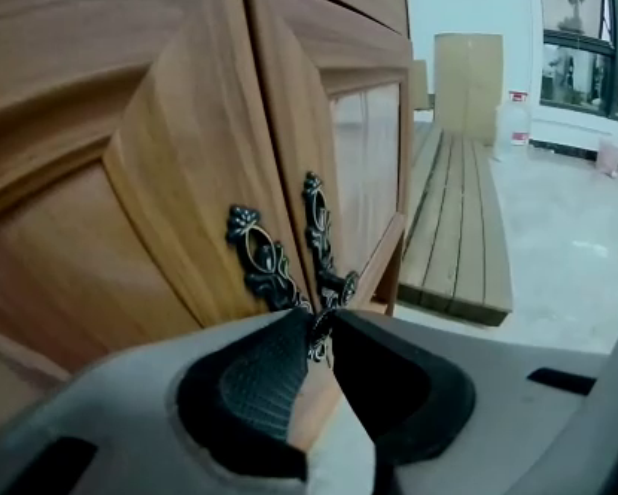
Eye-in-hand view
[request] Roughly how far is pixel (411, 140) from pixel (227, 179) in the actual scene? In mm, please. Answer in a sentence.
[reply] Pixel (411, 140) and pixel (227, 179) sit about 294 millimeters from each other.
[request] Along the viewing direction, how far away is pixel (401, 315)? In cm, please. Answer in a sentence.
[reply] In this image, the depth of pixel (401, 315) is roughly 65.3 centimeters.
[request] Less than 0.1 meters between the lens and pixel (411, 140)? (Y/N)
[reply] N
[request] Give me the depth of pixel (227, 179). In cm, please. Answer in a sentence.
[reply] Relative to the camera, pixel (227, 179) sits at a depth of 6.7 centimeters.
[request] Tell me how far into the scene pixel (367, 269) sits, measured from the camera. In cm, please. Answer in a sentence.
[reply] Seen from the camera, pixel (367, 269) lies at a depth of 24.6 centimeters.
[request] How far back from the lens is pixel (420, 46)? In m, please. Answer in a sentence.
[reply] Seen from the camera, pixel (420, 46) lies at a depth of 1.376 meters.
